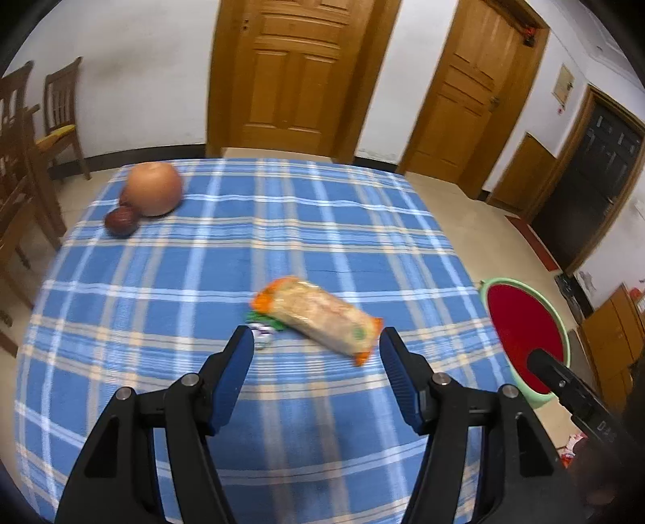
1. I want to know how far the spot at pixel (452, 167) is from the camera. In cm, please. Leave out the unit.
192.3
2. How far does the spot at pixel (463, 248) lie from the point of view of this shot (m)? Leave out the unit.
1.347
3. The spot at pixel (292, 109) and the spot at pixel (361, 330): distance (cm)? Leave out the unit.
167.6
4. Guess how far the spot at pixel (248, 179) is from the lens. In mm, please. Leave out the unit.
333
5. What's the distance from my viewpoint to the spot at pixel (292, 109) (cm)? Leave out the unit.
142.4
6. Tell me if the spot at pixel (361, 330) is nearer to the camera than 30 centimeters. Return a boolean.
True
